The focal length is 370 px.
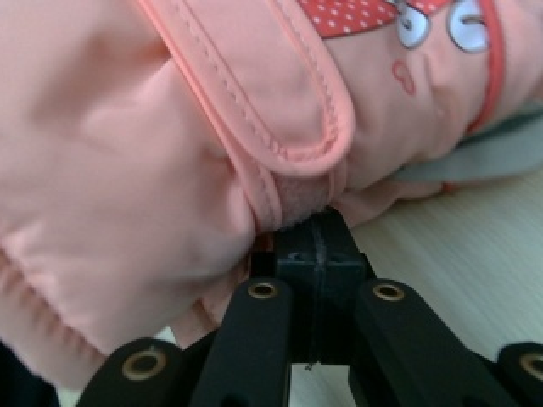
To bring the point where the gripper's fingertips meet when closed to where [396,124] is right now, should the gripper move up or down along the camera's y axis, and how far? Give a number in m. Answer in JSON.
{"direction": "up", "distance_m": 0.027}

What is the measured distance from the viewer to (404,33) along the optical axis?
0.287 feet

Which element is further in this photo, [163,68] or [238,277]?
[238,277]

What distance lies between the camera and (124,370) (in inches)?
2.14

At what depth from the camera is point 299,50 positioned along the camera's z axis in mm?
73

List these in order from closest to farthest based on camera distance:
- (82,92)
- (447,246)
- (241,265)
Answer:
(82,92) < (241,265) < (447,246)

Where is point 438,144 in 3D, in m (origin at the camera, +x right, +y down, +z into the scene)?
(0.042, -0.015, 0.093)

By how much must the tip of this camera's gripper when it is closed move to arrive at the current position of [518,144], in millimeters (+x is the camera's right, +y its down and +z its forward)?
(68, -25, 1)

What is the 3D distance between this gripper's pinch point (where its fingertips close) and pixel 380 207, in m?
0.03

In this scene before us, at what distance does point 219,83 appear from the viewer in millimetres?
69

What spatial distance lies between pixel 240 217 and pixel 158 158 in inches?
0.80

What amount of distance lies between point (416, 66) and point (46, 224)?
0.10m

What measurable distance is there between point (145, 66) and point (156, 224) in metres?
0.03

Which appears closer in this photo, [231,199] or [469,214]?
[231,199]

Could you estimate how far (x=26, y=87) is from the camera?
0.216ft

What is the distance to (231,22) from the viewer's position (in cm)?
7.0

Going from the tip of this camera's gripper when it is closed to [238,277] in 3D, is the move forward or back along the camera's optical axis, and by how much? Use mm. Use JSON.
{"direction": "back", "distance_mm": 23}

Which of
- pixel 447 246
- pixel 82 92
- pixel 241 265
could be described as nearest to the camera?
pixel 82 92

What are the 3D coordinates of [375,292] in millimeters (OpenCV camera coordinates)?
(20, 17, 69)

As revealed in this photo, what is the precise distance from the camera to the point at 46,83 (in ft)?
0.22

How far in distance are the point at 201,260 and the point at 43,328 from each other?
0.04 metres

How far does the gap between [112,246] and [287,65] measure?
0.162 ft

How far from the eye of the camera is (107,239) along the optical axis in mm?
71

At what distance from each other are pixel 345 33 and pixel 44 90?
0.06 meters

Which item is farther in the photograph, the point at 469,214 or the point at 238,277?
the point at 469,214

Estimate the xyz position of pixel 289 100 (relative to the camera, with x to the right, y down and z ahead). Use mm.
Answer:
(3, -20, 73)

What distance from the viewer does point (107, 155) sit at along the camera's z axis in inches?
2.71
